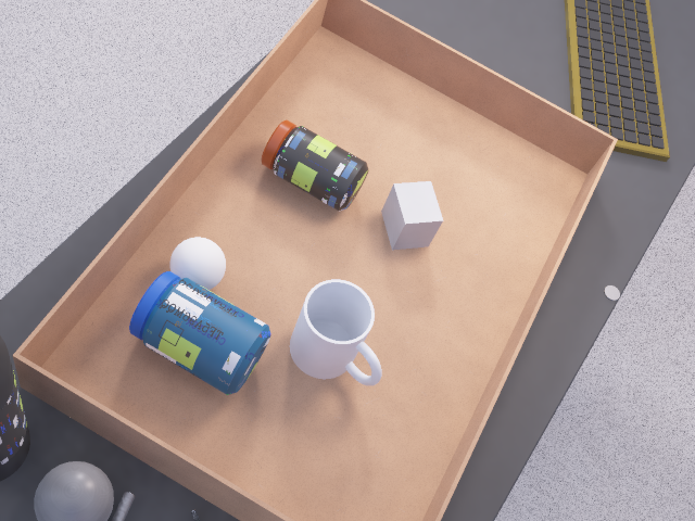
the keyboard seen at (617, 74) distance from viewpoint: 1.229 meters
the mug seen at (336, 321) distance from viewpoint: 0.955 meters
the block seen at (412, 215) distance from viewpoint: 0.982 meters
